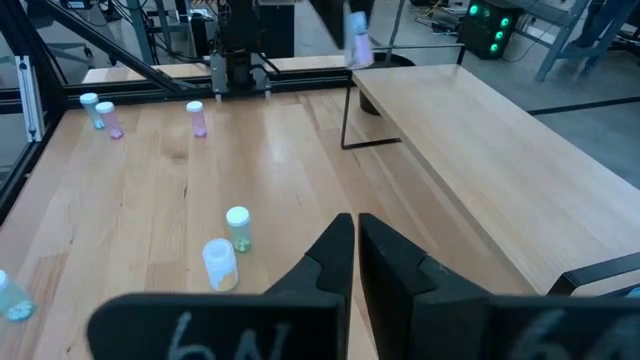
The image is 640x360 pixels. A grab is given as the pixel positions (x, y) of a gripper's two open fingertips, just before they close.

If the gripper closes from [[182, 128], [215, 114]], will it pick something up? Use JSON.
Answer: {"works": true}

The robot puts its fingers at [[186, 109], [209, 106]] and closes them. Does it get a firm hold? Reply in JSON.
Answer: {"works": false, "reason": "misses"}

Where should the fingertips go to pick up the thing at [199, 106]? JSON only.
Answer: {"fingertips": [[185, 121], [209, 119]]}

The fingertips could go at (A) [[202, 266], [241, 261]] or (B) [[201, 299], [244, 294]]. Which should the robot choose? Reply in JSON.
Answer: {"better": "A", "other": "misses"}

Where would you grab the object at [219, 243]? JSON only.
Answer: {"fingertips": [[198, 273], [244, 259]]}

